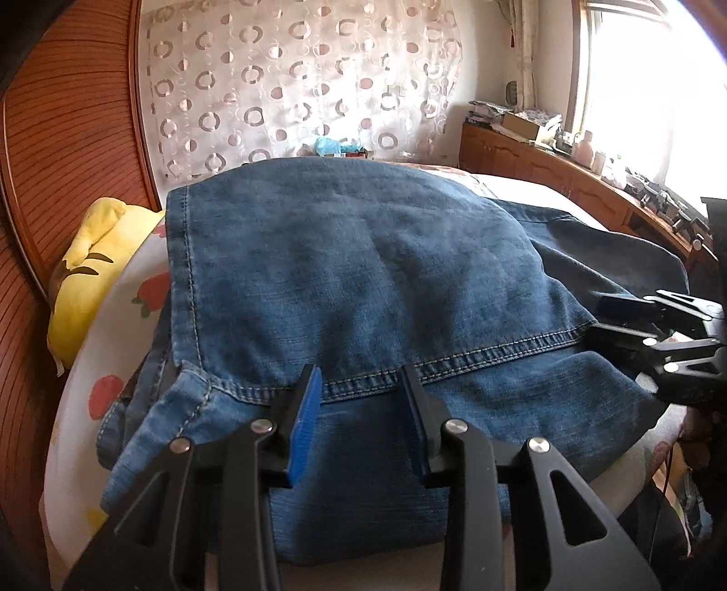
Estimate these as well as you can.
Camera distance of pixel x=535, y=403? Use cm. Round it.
11 cm
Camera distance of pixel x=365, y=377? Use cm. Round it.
12 cm
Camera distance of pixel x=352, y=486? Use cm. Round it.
9 cm
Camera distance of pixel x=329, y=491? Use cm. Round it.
9 cm
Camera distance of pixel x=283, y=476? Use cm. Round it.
6 cm
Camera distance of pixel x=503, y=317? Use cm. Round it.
14 cm
